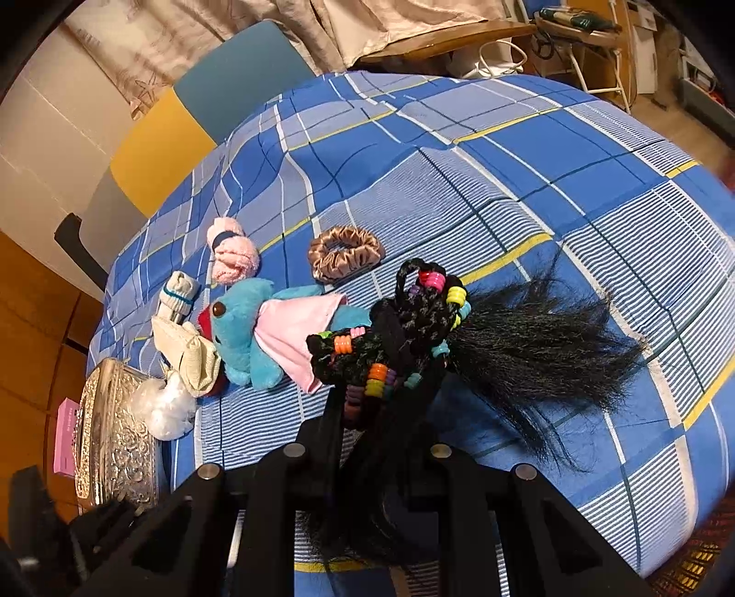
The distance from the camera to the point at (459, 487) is 0.06 metres.
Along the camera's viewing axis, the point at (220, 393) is 0.24 metres out.
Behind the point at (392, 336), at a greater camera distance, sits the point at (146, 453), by 0.09 metres.
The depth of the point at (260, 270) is 0.29 metres.
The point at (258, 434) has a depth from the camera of 0.20 metres.
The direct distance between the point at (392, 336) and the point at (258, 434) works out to 0.15 metres.
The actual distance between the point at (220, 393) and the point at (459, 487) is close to 0.24 metres.
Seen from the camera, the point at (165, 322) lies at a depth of 0.23 metres.
